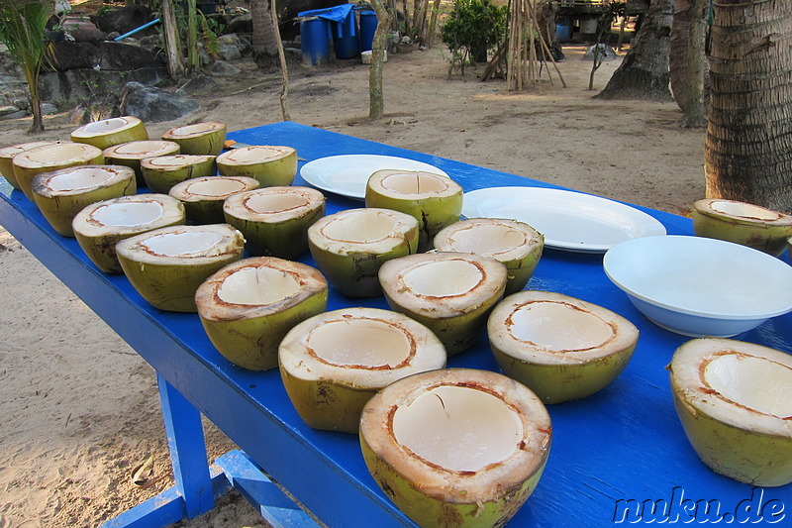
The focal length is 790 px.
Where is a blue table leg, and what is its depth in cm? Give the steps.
Pixel: (186, 450)
Edges: (157, 372), (202, 512)
Size in the image = sqrt((202 - 157)**2 + (512 - 372)**2) = 147 px
Physical size ~ 45.5 cm
Depth = focal length * physical size / size in the image = 790 * 45.5 / 147 = 244.5 cm
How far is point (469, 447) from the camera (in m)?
1.406
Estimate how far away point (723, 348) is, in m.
1.500
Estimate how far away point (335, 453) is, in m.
1.448
